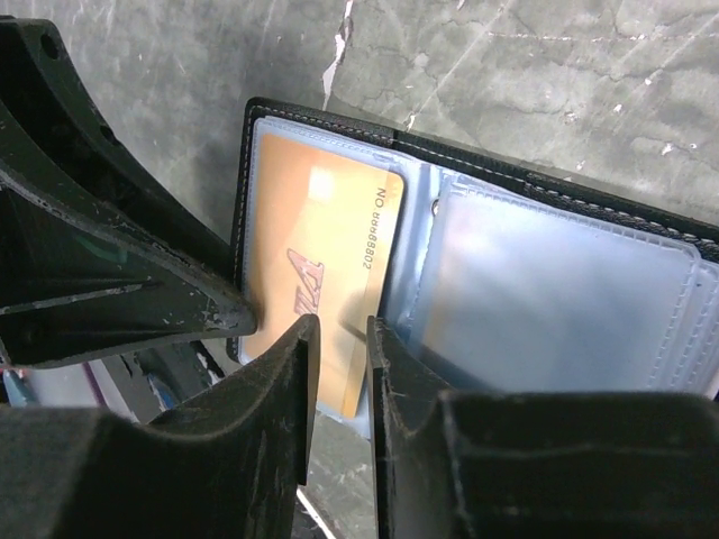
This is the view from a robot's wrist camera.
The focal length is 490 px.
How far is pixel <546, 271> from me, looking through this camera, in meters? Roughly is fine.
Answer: About 0.11 m
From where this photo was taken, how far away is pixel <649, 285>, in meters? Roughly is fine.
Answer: About 0.10 m
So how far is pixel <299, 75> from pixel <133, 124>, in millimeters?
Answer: About 158 mm
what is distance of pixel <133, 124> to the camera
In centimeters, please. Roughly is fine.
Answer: About 28 cm
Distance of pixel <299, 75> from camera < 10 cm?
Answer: No
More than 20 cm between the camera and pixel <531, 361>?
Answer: No
